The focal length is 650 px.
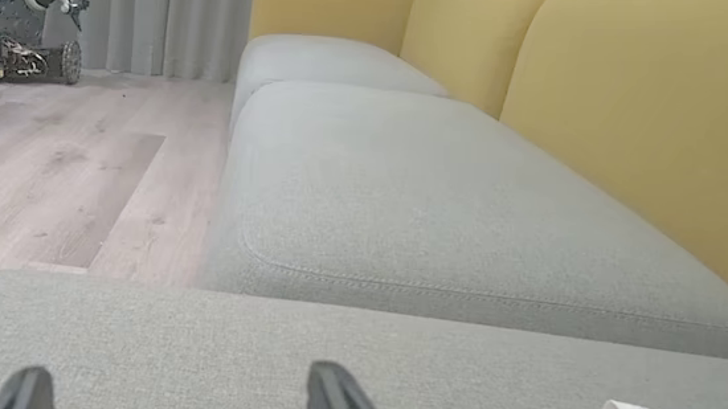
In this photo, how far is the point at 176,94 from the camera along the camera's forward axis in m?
3.223

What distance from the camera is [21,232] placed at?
1375mm

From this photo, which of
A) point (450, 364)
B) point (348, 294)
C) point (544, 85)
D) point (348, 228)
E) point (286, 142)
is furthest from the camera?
point (544, 85)

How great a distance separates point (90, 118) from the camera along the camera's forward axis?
2.493 meters

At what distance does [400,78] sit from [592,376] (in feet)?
5.175

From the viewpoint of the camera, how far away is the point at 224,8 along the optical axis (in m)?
3.688

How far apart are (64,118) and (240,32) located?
151.2 cm

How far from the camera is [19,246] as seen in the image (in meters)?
1.293

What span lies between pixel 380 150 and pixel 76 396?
0.745 metres

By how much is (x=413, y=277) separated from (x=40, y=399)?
0.589 meters

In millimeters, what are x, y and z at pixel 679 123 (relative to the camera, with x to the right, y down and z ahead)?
(415, -100, 1052)

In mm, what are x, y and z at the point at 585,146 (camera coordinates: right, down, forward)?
(366, -90, 1288)

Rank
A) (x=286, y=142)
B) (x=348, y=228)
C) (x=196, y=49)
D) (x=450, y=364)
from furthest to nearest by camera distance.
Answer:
1. (x=196, y=49)
2. (x=286, y=142)
3. (x=348, y=228)
4. (x=450, y=364)

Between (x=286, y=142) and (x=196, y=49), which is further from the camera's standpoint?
(x=196, y=49)

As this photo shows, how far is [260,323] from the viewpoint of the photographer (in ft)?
1.438

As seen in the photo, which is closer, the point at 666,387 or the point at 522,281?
the point at 666,387

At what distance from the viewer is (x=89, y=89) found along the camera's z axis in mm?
3046

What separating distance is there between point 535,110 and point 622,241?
2.478 ft

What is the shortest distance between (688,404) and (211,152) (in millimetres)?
2041

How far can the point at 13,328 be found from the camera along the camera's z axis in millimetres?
370

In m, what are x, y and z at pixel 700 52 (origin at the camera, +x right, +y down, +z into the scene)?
(0.436, -0.194, 1.059)

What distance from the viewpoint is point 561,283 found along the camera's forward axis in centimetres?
70.3
